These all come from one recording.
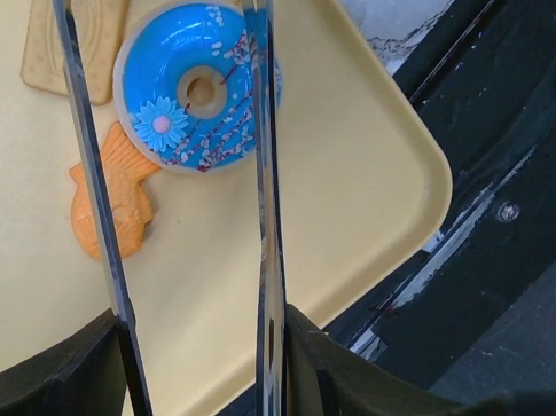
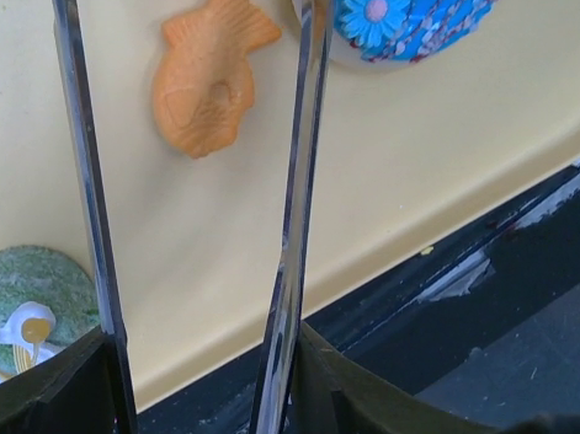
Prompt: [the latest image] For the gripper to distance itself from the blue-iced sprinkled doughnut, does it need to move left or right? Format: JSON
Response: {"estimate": "left"}

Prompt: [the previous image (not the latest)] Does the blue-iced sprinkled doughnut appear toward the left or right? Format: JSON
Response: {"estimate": "left"}

